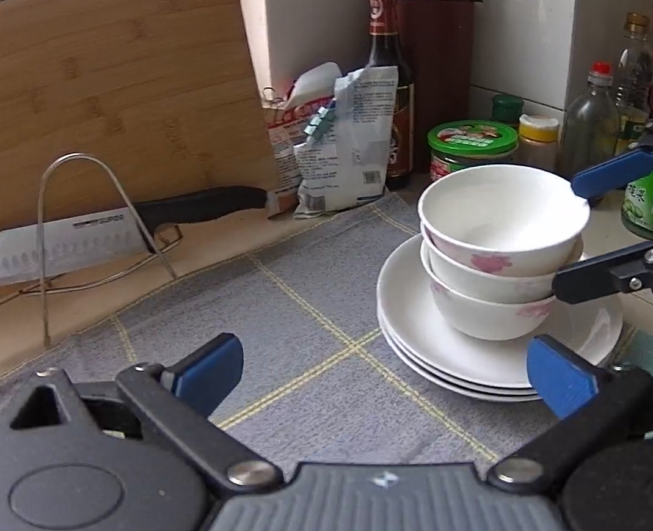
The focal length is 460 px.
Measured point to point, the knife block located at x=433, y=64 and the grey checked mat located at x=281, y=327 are 364 mm apart.
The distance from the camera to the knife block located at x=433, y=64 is 506 mm.
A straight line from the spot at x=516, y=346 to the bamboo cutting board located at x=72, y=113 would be 406 mm long.
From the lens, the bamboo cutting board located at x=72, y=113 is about 339 mm away.
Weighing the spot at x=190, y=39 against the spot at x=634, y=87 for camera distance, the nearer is the spot at x=190, y=39.
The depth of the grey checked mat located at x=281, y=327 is 367 mm.
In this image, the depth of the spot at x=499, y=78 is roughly 533 mm.
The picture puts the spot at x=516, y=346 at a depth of 302 mm.
